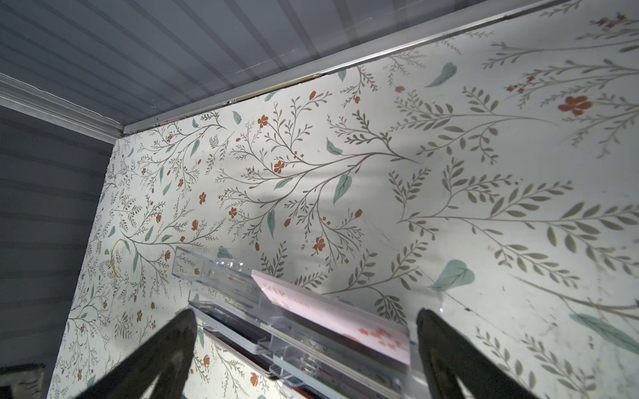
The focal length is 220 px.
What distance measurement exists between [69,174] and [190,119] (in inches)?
15.39

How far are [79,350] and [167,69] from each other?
53.5 cm

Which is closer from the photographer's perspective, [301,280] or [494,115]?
[494,115]

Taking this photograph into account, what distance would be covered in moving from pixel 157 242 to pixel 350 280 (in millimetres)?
344

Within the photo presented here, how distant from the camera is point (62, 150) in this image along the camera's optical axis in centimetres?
53.1

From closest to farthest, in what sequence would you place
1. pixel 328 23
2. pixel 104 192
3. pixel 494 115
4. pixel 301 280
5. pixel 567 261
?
pixel 567 261 < pixel 494 115 < pixel 301 280 < pixel 328 23 < pixel 104 192

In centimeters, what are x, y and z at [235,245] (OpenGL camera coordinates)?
(-9.5, -6.3, -29.3)

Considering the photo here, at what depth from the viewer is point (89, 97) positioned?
49.2cm

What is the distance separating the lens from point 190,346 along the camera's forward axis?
0.088 metres

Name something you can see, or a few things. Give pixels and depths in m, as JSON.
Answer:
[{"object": "pink card", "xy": [328, 314], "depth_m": 0.111}]

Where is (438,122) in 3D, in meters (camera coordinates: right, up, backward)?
(0.117, 0.061, -0.201)

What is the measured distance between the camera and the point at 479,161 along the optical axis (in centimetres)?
18.0

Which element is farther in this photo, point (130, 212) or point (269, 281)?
point (130, 212)

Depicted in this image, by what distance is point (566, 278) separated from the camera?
14.4 centimetres

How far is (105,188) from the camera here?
0.536m

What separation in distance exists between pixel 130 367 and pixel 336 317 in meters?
0.079

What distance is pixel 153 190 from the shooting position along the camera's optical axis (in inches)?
16.76

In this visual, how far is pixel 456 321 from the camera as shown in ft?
0.547
